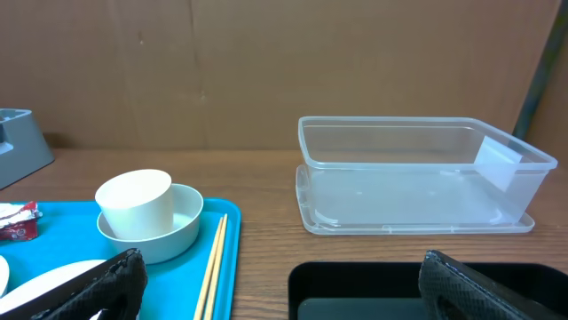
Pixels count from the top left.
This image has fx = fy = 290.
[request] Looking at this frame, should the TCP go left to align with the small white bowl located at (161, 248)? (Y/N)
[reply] Y
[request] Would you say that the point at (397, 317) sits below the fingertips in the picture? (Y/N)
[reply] Y
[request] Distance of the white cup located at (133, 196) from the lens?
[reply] 31.3 cm
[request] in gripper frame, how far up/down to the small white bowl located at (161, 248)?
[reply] 15.3 cm down
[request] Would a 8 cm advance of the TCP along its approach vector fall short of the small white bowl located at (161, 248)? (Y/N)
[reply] Y
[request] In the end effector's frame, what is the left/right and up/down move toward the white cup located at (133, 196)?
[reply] 16.3 cm to the left and 9.7 cm down
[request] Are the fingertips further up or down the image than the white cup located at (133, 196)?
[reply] down
